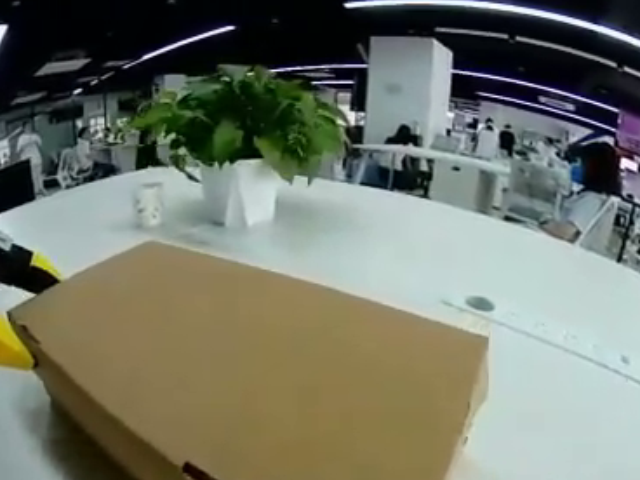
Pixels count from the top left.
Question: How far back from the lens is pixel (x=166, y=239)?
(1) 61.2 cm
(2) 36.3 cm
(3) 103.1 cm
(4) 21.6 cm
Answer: 1

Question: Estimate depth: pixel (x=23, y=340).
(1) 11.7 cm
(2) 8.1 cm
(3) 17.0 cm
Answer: 3

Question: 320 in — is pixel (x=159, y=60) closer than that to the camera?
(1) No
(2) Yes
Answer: 2

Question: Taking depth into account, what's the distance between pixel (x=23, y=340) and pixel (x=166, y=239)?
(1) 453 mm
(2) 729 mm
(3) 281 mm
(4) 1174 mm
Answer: 1

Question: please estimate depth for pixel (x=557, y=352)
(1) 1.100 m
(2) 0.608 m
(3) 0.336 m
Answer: 3

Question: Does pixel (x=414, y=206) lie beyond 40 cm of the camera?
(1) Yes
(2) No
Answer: 1

